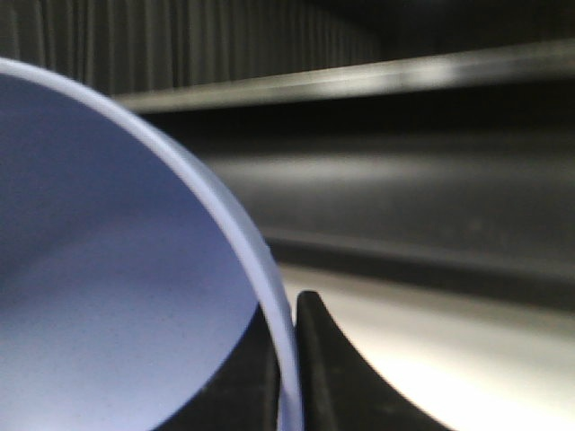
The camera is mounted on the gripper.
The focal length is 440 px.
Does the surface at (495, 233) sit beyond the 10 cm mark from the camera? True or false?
true
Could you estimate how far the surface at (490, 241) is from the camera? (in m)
Maybe 0.282 m.
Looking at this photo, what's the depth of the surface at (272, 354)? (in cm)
I'd estimate 8.3 cm.
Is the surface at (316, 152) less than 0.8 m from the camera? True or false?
true
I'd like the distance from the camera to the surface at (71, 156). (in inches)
Looks like 5.2 in.
